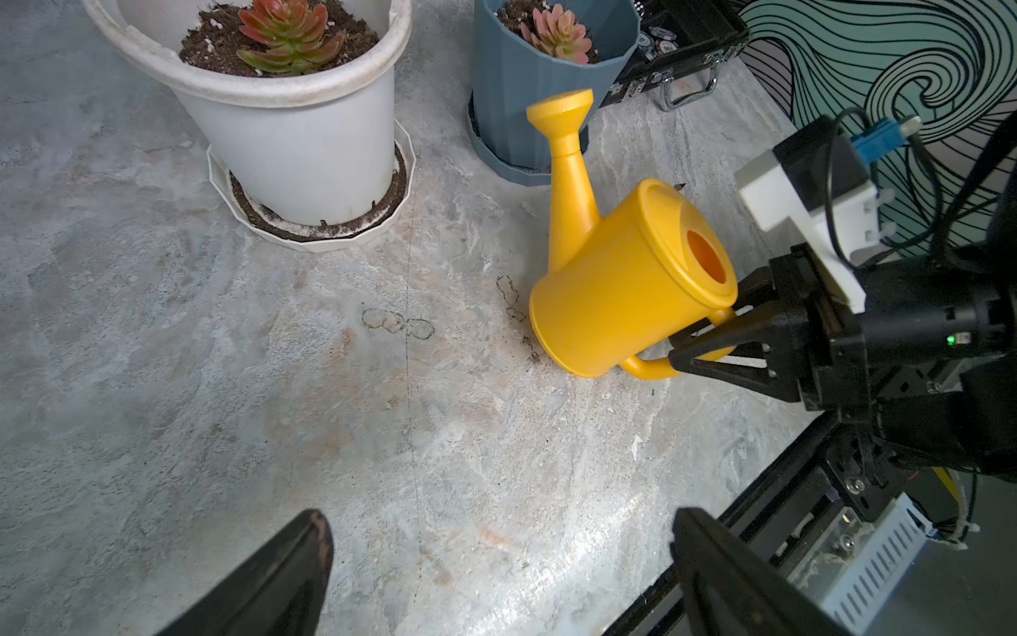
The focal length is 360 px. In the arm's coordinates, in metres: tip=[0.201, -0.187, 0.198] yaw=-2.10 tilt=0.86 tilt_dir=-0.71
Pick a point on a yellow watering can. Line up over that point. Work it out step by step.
Yellow watering can: at (641, 272)
Where the gripper would land: (449, 491)
Gap right in the image ≈ 0.096 m
Gap up in the image ≈ 0.114 m
Image right, in the arm's axes = (cos(yaw), sin(yaw)) = (cos(-2.10), sin(-2.10)) = (-0.505, -0.863)
Image up, in the arm's axes = (-sin(yaw), cos(yaw)) = (0.863, -0.505)
Move = gap right · image right + gap up · image up = 0.096 · (-0.505, -0.863) + 0.114 · (0.863, -0.505) = (0.050, -0.140) m
Goal = tip + move = (0.201, -0.187) + (0.050, -0.140) = (0.251, -0.327) m
Length of the move = √(0.050² + (-0.140)²) = 0.149 m
Already lined up (within 0.02 m)? 0.149 ≥ 0.02, so no
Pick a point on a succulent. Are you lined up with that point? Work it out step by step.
Succulent: at (284, 25)
Where the gripper would land: (449, 491)
Gap right in the image ≈ -0.127 m
Gap up in the image ≈ 0.263 m
Image right, in the arm's axes = (cos(yaw), sin(yaw)) = (cos(-2.10), sin(-2.10)) = (-0.505, -0.863)
Image up, in the arm's axes = (-sin(yaw), cos(yaw)) = (0.863, -0.505)
Move = gap right · image right + gap up · image up = -0.127 · (-0.505, -0.863) + 0.263 · (0.863, -0.505) = (0.291, -0.023) m
Goal = tip + move = (0.201, -0.187) + (0.291, -0.023) = (0.492, -0.210) m
Length of the move = √(0.291² + (-0.023)²) = 0.292 m
Lined up (within 0.02 m)? 0.292 ≥ 0.02, so no
